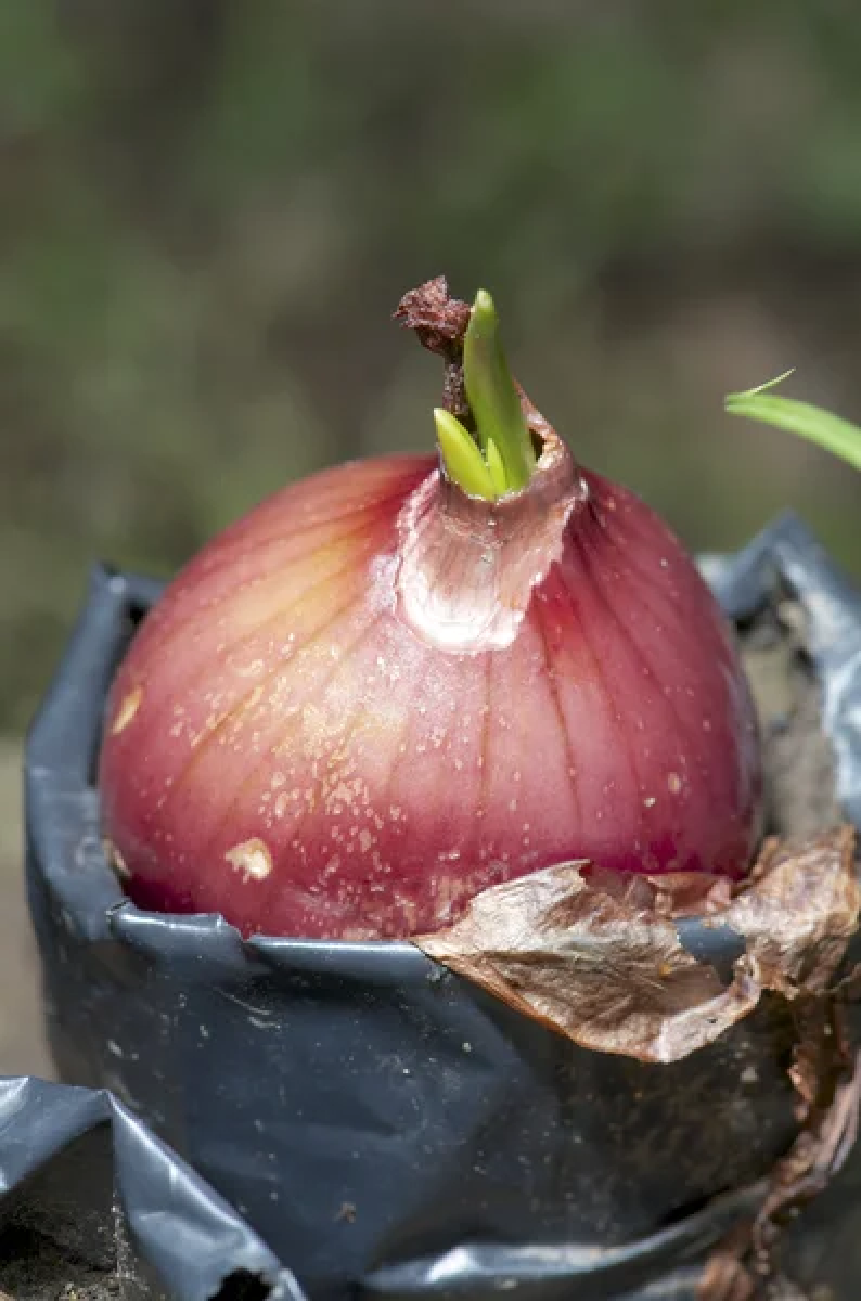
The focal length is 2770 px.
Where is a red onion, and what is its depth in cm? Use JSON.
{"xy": [426, 692], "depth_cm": 31.2}
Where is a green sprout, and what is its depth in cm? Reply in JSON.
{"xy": [491, 415], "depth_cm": 31.0}
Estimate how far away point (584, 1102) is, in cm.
32.5
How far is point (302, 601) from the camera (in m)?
0.32
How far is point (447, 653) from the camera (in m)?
0.31
